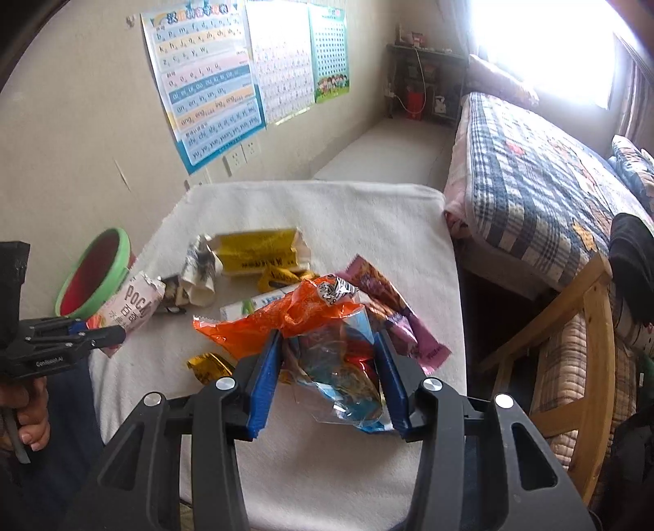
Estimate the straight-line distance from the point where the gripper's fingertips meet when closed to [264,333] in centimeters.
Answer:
3.5

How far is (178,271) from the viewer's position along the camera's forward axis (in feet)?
1.161

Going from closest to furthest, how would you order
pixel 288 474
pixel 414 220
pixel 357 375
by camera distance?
pixel 357 375 → pixel 288 474 → pixel 414 220

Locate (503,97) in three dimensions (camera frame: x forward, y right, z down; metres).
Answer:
(1.161, 1.312, -1.330)

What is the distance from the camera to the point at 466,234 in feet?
1.197

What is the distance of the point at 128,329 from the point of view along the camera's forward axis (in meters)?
0.189

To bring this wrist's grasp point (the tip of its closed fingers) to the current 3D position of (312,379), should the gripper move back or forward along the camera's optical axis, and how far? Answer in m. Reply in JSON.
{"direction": "back", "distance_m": 0.024}

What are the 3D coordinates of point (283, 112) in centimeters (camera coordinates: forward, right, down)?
(92.0, -19.3, -70.7)

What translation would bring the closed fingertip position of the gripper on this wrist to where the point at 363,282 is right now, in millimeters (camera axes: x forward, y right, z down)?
(147, 39, -29)

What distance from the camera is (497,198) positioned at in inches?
13.37

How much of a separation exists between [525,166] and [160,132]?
991mm

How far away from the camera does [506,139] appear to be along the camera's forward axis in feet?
1.823

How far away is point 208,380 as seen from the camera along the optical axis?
0.764 feet

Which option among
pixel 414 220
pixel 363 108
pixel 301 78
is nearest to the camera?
pixel 414 220

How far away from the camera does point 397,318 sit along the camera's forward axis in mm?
233

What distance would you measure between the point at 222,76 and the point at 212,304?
77.1 centimetres

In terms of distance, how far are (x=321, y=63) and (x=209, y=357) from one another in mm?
1363

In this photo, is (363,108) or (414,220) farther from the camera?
(363,108)

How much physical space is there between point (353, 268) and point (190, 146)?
699 mm

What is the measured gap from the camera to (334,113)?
1263 mm

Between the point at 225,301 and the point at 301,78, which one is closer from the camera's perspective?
the point at 225,301

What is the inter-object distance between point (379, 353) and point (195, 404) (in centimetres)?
7.3

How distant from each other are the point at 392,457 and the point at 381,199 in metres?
0.388

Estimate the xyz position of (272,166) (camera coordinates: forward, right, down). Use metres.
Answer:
(1.019, -0.246, -0.482)

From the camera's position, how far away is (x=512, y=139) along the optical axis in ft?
1.888

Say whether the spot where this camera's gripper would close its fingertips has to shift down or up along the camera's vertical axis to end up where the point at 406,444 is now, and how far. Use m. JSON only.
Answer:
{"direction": "down", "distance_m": 0.132}
